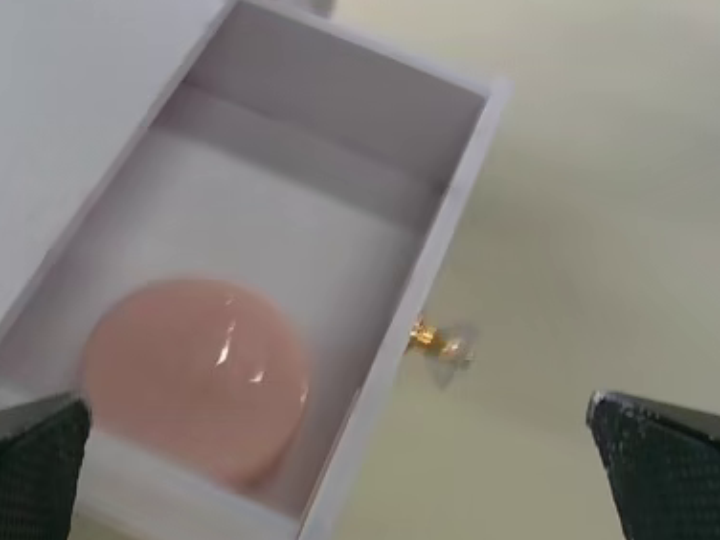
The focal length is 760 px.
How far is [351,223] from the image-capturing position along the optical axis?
0.221 meters

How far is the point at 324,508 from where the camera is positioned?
152 mm

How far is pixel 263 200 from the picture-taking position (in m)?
0.219

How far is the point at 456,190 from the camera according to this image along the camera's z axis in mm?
202

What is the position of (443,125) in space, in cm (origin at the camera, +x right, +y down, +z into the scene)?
(2.2, -4.0, 22.1)

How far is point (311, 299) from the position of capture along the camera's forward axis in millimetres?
204

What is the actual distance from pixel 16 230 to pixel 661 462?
0.127m

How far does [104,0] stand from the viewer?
19.5cm

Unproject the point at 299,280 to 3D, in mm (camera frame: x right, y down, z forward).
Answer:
(-17, 3, 207)

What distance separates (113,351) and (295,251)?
0.060 meters

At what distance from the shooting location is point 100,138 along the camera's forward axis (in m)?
0.170

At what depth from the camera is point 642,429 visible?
9.2 centimetres

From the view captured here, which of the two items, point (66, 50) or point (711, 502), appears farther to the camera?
point (66, 50)

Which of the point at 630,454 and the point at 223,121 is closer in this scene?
the point at 630,454

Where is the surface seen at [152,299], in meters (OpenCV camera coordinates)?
(-0.051, 0.007, 0.183)

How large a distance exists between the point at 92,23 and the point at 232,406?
0.336 ft

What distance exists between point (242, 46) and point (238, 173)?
0.118 feet

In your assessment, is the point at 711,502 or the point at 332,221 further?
the point at 332,221

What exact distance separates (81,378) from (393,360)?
0.073 metres

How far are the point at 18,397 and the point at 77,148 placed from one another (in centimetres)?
6.0

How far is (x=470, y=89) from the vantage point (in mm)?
213
